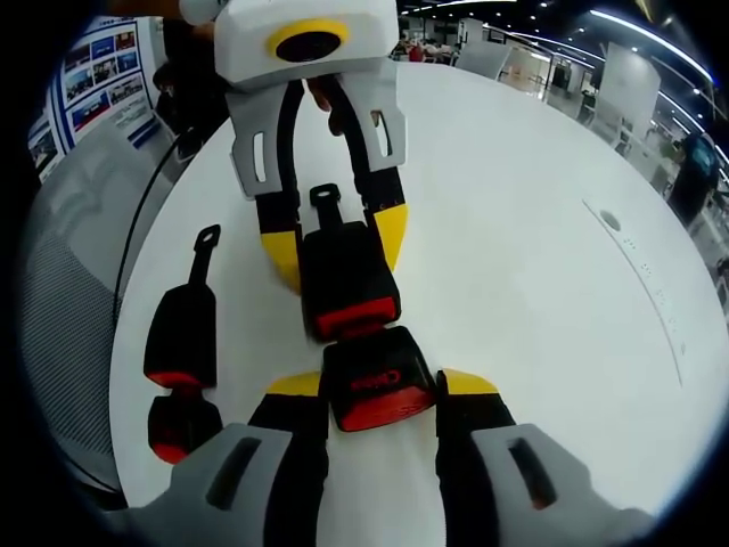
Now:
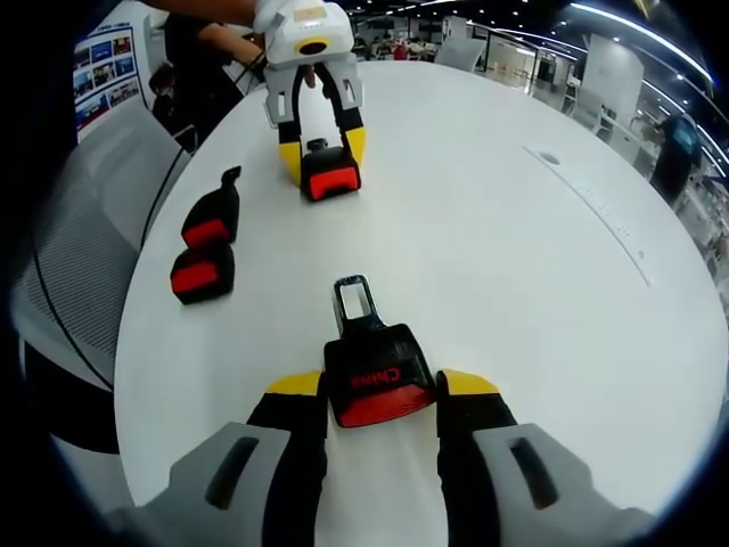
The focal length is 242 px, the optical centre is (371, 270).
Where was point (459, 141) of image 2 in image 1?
[514, 196]
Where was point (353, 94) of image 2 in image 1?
[389, 139]
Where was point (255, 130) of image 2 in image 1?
hidden
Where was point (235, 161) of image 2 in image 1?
[215, 209]
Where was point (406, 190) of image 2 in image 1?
[458, 313]
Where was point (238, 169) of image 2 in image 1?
[217, 230]
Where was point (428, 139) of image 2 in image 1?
[477, 192]
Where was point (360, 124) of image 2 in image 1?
[399, 200]
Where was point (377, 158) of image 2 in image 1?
[412, 235]
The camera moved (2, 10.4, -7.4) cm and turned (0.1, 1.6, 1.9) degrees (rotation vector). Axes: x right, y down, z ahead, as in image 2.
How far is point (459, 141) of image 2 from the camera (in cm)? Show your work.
In image 1: (514, 196)
Lens distortion: too large to triangulate
Estimated depth ≈ 30.8 cm
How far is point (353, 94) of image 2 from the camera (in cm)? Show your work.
In image 1: (389, 139)
Lens distortion: too large to triangulate
Estimated depth ≈ 19.5 cm
